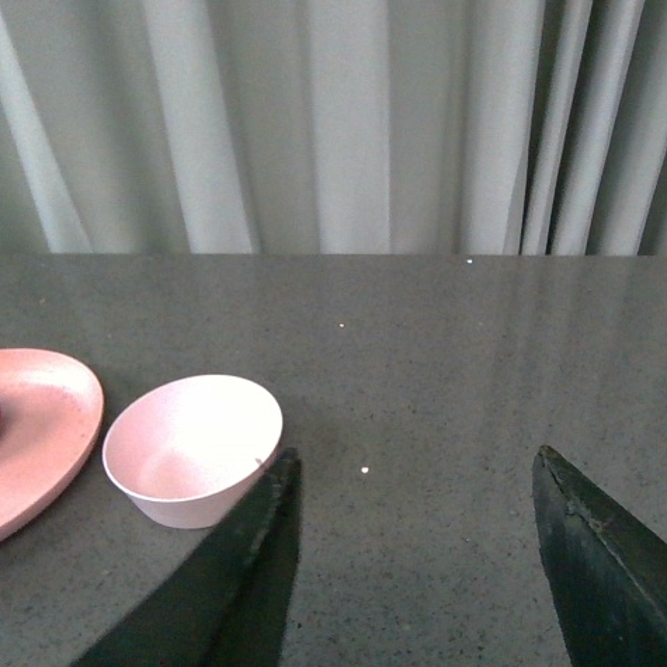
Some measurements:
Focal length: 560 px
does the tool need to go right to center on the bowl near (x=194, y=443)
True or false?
false
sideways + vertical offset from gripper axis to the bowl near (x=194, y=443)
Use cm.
14.5 cm left, 21.7 cm down
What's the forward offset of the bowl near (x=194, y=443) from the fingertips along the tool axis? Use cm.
25.5 cm
